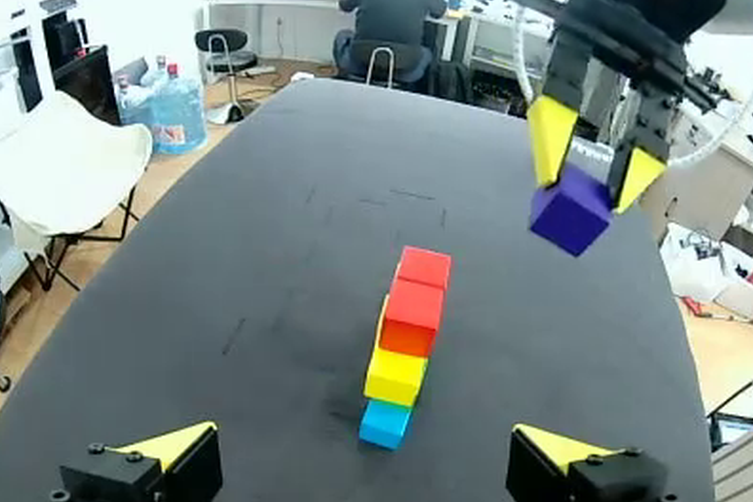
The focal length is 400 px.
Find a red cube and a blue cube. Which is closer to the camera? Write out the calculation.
Red cube: at (413, 305), depth ~ 22.2 cm
Blue cube: at (385, 423), depth ~ 26.4 cm
Comparison: 22.2 < 26.4
Answer: red cube
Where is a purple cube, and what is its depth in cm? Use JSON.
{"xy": [569, 210], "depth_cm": 16.0}
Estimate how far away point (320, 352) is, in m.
0.333
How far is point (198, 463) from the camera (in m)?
0.088
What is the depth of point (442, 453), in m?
0.281
